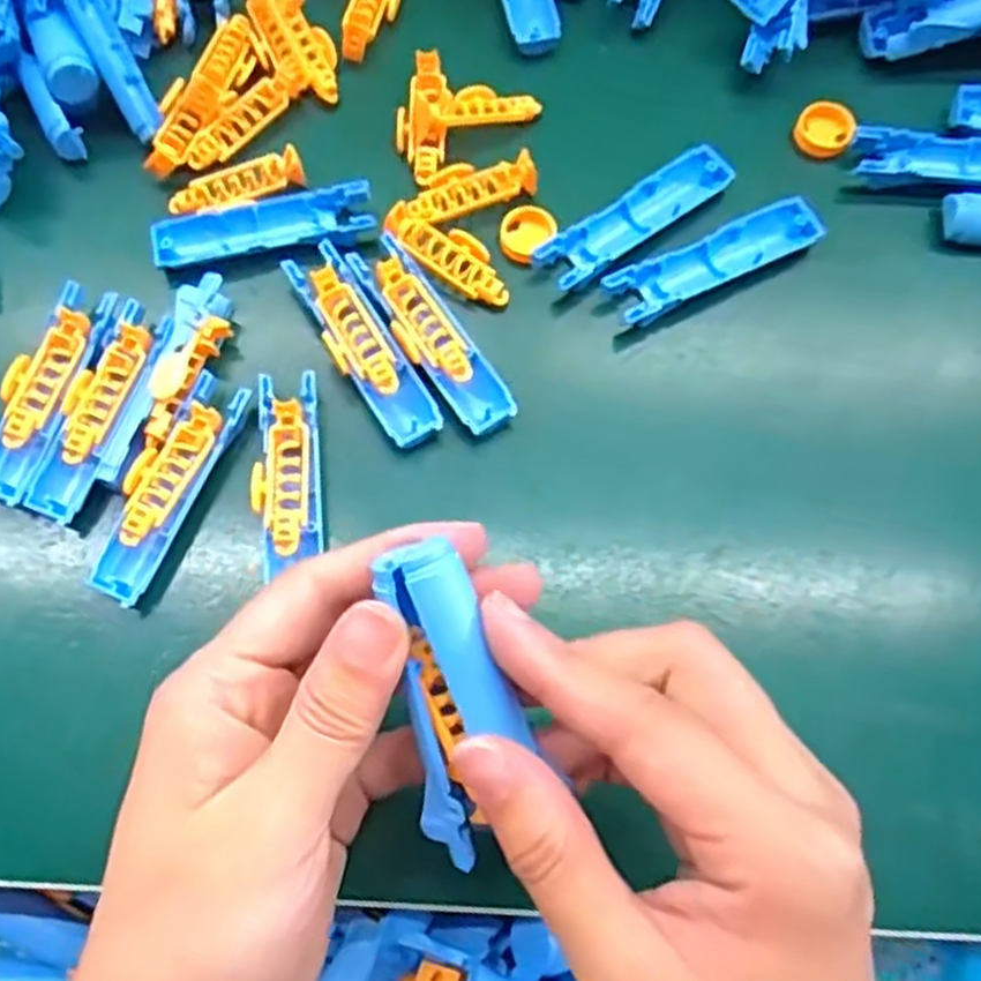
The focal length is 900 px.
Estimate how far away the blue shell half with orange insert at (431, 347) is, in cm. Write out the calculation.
Endpoints: (358, 253), (491, 432)
Actual span ≈ 7.3 cm
Apparent span = √((491 − 358)² + (432 − 253)²) = 223 px
Distance = focal length × actual span / apparent span = 900 × 7.3 / 223 = 29.5 cm
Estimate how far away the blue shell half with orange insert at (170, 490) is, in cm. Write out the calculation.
Endpoints: (242, 387), (118, 601)
Actual span ≈ 7.8 cm
Apparent span = √((242 − 118)² + (601 − 387)²) = 247 px
Distance = focal length × actual span / apparent span = 900 × 7.8 / 247 = 28.4 cm
